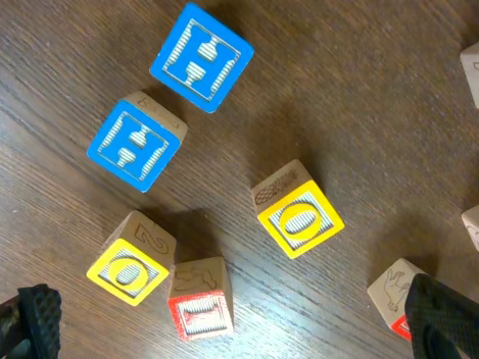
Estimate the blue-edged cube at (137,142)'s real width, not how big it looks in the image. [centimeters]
2.9 cm
